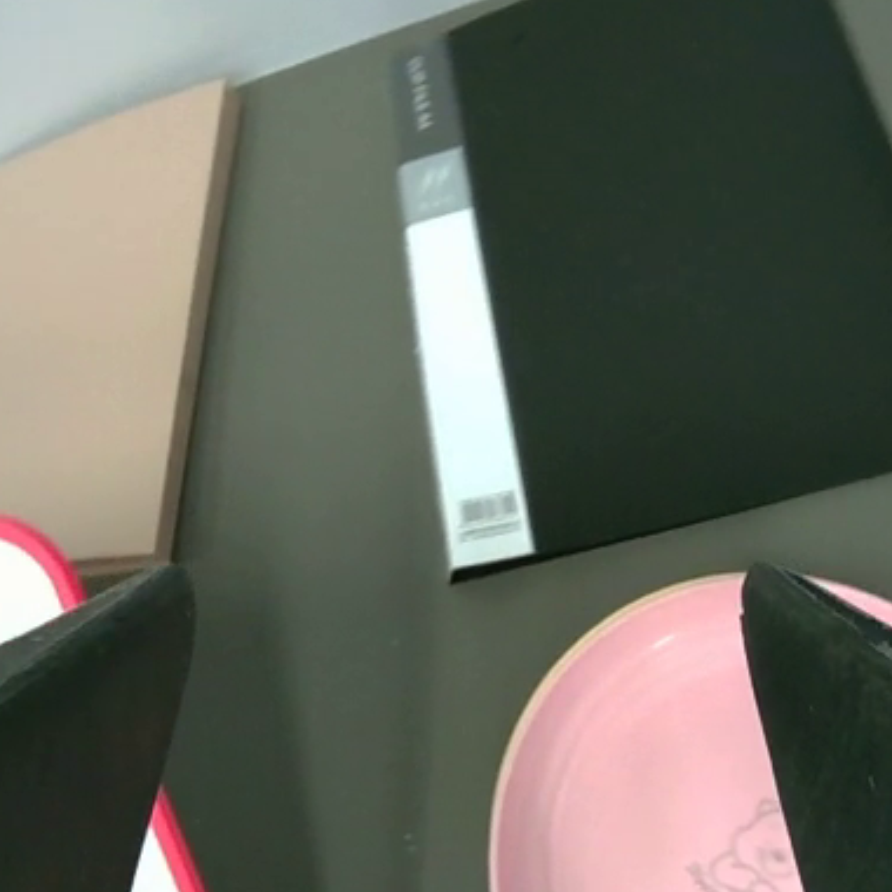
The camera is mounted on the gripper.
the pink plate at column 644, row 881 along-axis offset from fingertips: 2 cm
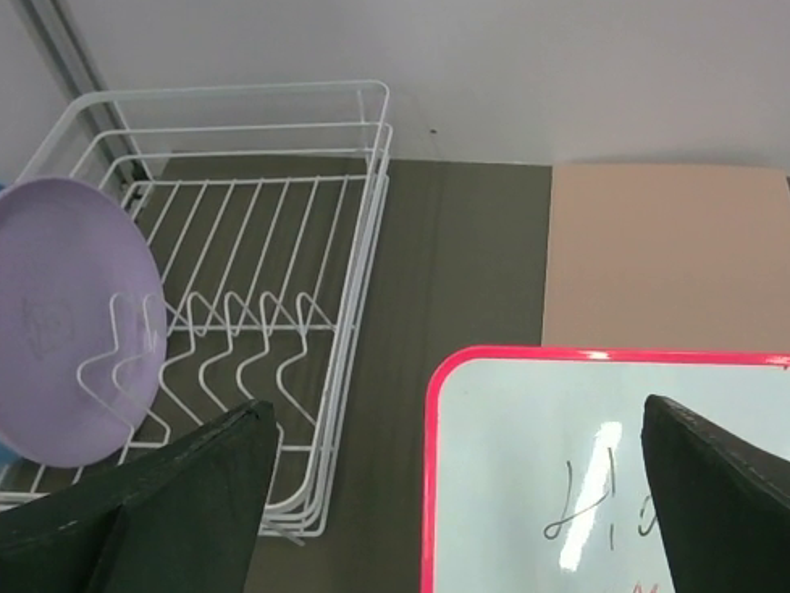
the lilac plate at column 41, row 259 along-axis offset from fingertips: 23 cm
